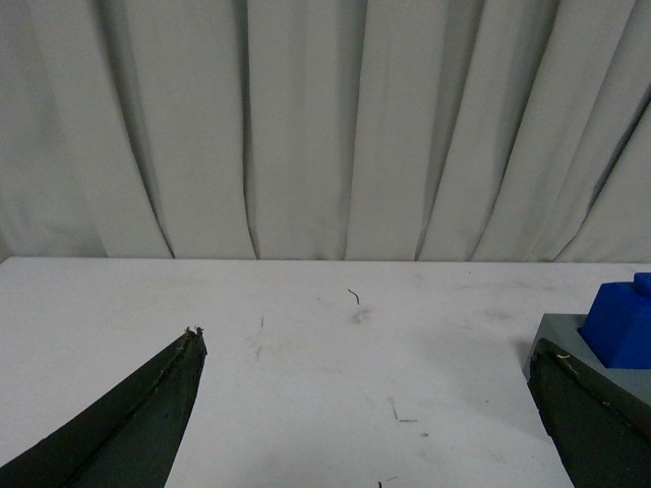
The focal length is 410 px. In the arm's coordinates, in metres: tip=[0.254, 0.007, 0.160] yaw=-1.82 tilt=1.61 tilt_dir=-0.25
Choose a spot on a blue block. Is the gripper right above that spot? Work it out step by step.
Blue block: pixel (615, 330)
Spot straight below the gripper: below the image
Error right in the image: about 0.240 m
Error up in the image: about 0.185 m
Image right, in the arm's axes = (cos(yaw), sin(yaw)) = (cos(-1.82), sin(-1.82)) = (-0.247, -0.969)
Image up, in the arm's axes = (-sin(yaw), cos(yaw)) = (0.969, -0.247)
Move = error right * image right + error up * image up = 0.240 * (-0.247, -0.969) + 0.185 * (0.969, -0.247) = (0.120, -0.278) m
Target = tip + move = (0.254, 0.007) + (0.120, -0.278) = (0.374, -0.271) m
Length of the move = sqrt(0.120^2 + (-0.278)^2) = 0.303 m
Lined up (within 0.02 m)? 0.303 >= 0.02, so no
